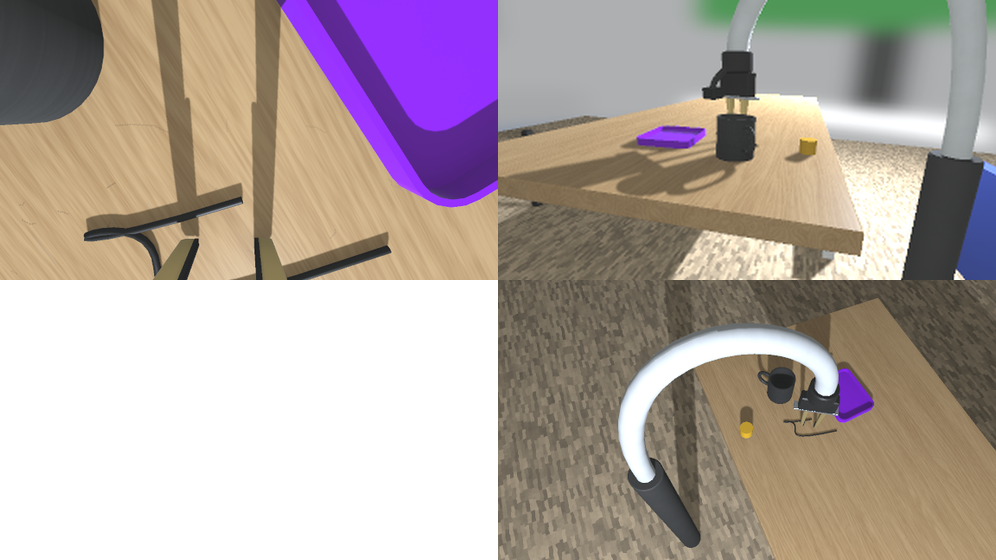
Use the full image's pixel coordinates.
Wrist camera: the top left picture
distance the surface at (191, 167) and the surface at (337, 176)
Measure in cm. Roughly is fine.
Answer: About 7cm.
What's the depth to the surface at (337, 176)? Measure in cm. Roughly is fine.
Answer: About 10cm.
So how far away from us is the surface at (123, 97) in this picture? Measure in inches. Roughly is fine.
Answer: About 4in.
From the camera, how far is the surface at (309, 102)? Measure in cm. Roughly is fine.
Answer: About 9cm.
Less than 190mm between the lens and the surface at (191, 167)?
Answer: Yes.
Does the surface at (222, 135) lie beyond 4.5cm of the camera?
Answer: Yes.
